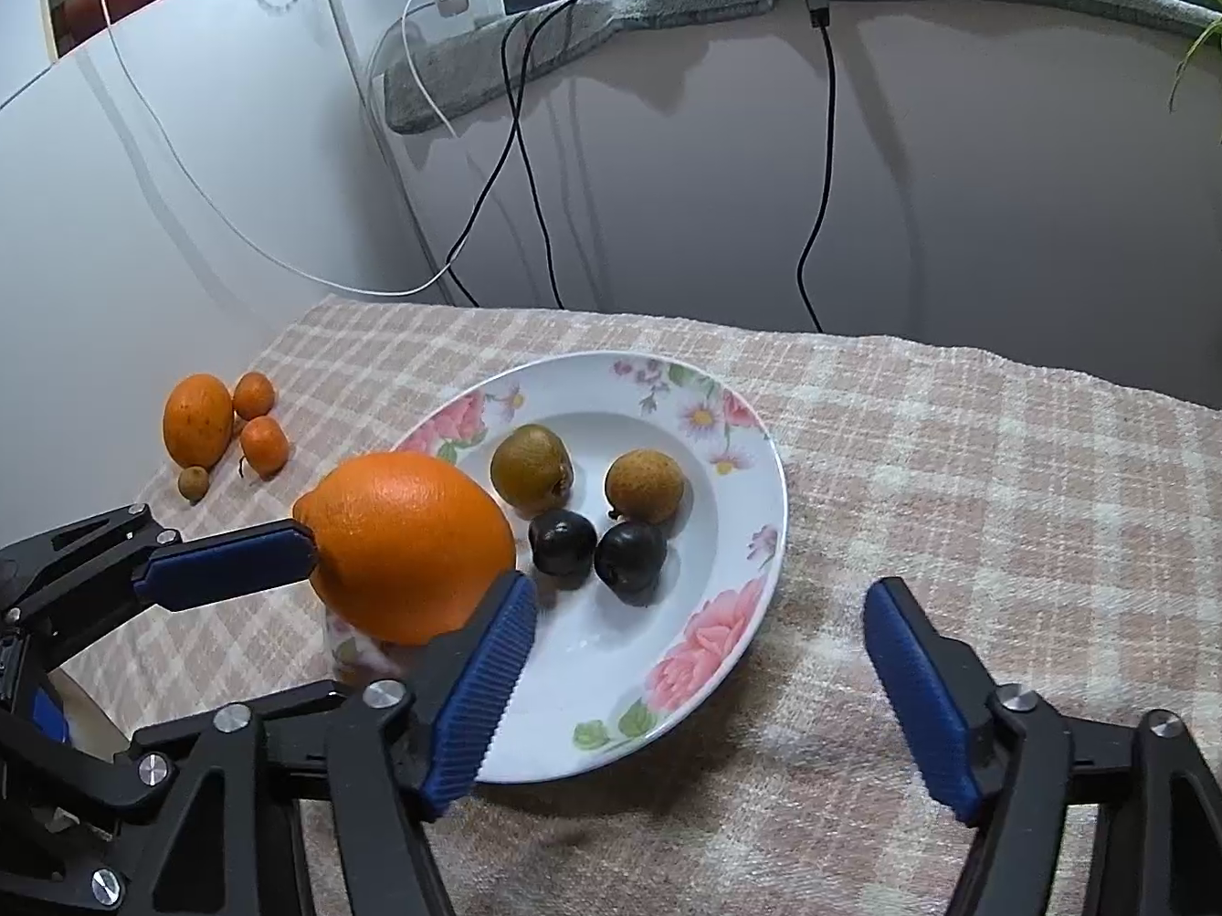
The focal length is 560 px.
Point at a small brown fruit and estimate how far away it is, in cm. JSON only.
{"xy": [643, 480], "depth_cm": 19.6}
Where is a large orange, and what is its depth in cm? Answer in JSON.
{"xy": [415, 542], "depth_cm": 14.6}
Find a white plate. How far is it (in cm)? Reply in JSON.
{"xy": [612, 674], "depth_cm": 16.2}
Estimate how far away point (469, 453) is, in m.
0.24
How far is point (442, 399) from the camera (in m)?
0.31
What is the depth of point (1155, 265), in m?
0.28
